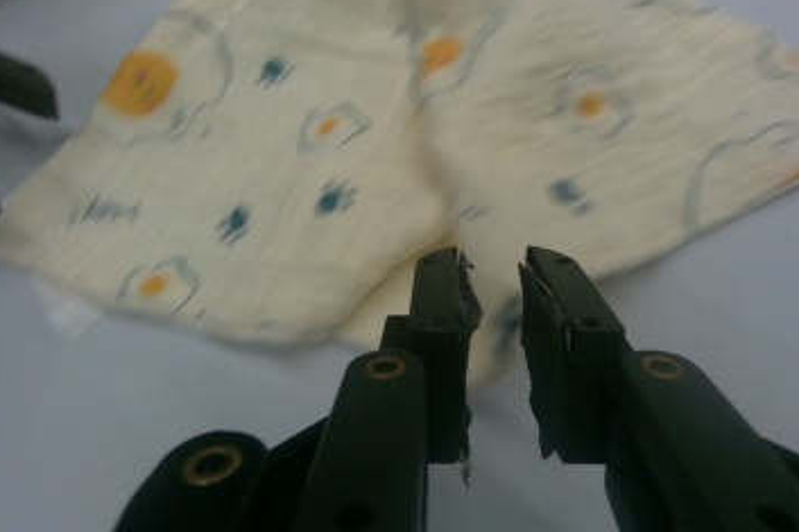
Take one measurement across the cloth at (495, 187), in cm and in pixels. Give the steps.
Physical size ~ 32.5 cm
Opposite edges: (19, 187), (788, 187)
Size in the image = 788 - 19 = 769 px
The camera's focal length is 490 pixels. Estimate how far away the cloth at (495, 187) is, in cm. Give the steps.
Depth = focal length * physical size / size in the image = 490 * 32.5 / 769 = 20.7 cm
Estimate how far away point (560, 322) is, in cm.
8.0
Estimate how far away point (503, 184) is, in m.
0.181
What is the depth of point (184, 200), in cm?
21.0
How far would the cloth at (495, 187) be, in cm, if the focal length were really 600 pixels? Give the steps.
Depth = focal length * physical size / size in the image = 600 * 32.5 / 769 = 25.4 cm
